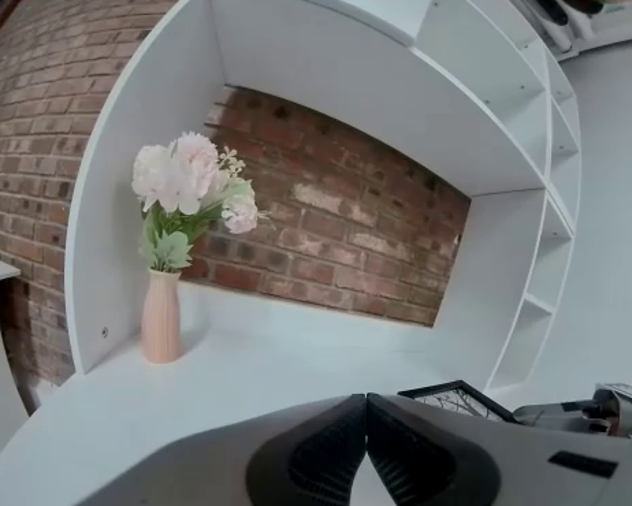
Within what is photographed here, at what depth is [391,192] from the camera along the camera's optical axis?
1.771ft

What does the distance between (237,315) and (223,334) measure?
0.047 metres

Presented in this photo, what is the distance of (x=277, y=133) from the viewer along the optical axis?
1.569 ft

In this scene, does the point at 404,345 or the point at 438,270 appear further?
the point at 438,270

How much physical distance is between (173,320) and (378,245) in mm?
476

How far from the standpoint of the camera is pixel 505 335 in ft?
0.949

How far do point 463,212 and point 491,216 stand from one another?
192mm

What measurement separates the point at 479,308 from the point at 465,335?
7.7cm

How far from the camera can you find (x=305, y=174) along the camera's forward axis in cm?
49.8

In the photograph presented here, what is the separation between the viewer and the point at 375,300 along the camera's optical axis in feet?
1.815

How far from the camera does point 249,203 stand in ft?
0.749

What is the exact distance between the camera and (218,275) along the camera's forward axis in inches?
18.67

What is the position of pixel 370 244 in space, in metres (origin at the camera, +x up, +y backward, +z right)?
(0.026, -0.538, 0.141)

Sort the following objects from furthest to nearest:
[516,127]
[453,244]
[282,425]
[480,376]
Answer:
[453,244]
[516,127]
[480,376]
[282,425]

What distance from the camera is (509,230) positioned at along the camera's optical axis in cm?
35.4

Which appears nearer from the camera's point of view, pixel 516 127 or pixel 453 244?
pixel 516 127

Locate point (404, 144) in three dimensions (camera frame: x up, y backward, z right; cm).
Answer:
(25.4, -42.8, 18.7)
